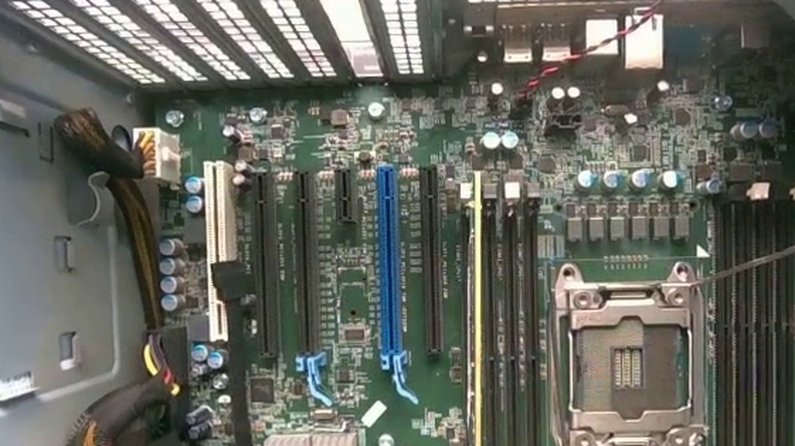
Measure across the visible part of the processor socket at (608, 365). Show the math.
Physical size ≈ 7.8 cm
Opposite edges: (550, 367), (705, 364)
Apparent size = √((705 - 550)² + (367 - 364)²) = 155 px
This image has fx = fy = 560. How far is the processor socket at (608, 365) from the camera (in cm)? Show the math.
Depth = focal length · physical size / apparent size = 560 · 7.8 / 155 = 28.2 cm
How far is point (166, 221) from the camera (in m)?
0.279
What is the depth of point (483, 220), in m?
0.274
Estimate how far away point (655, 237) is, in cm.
27.3
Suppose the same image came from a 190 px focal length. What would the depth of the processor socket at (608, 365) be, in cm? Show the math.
Depth = focal length · physical size / apparent size = 190 · 7.8 / 155 = 9.6 cm
